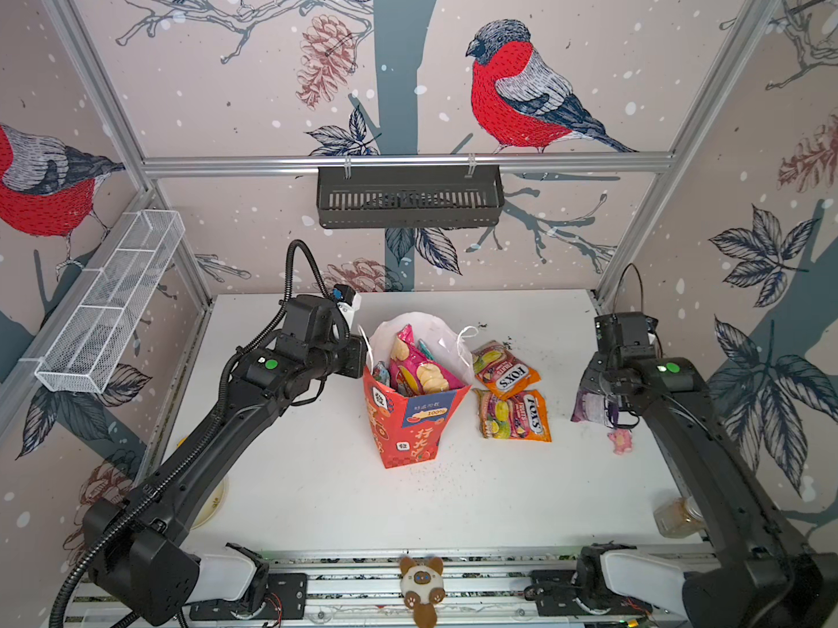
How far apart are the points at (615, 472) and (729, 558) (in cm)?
51.8
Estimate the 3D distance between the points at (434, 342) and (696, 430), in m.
0.473
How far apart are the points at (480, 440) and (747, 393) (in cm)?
49.7
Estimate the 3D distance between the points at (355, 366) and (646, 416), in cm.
40.8
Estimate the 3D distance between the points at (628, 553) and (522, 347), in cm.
56.6
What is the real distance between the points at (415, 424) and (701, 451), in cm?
42.4
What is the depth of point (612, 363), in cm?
60.3
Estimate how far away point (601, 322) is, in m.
0.622
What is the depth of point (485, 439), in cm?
93.3
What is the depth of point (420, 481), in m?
0.887
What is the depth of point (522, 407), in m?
0.958
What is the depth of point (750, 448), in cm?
76.2
